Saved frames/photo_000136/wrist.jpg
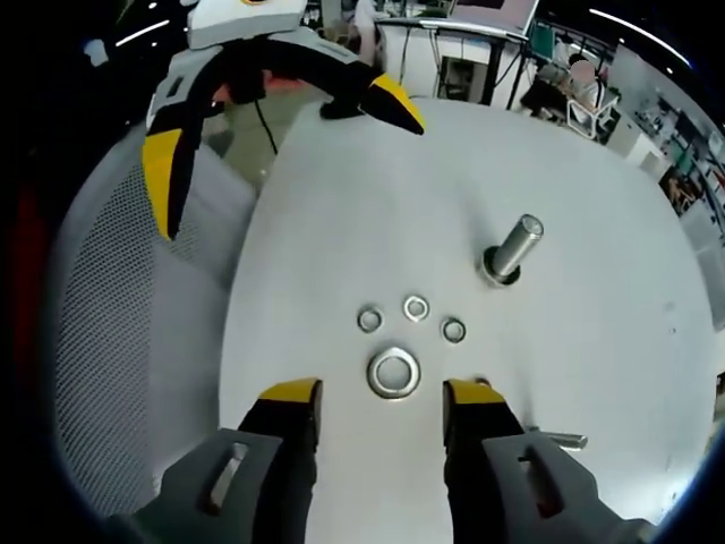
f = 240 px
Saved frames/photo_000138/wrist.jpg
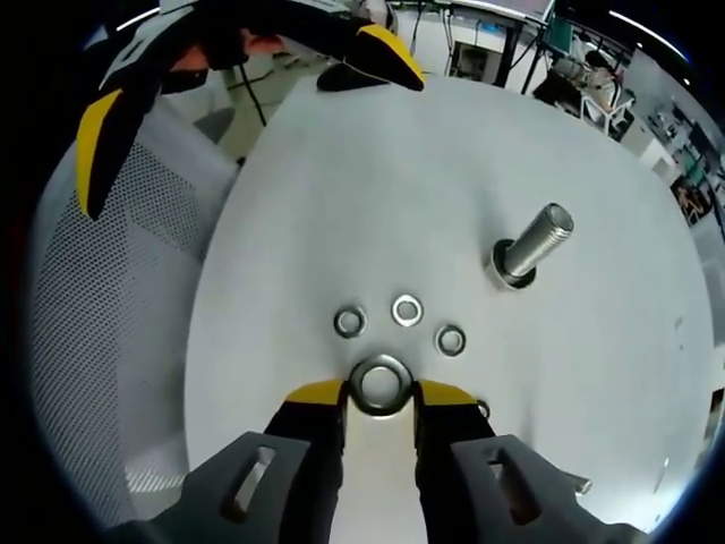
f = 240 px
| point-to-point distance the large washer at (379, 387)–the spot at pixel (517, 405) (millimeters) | 88 |
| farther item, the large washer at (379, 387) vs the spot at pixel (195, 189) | spot at pixel (195, 189) |
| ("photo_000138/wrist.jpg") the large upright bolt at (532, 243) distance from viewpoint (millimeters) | 105 |
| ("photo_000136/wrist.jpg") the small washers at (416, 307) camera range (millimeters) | 173 |
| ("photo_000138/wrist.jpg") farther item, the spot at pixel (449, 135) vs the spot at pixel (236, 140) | spot at pixel (236, 140) |
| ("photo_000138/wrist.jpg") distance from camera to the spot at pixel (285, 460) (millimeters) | 45 |
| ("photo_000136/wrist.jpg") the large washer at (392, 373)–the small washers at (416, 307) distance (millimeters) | 51 |
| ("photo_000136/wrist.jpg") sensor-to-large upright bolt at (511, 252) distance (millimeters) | 145 |
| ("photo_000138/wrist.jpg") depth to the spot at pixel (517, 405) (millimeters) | 114 |
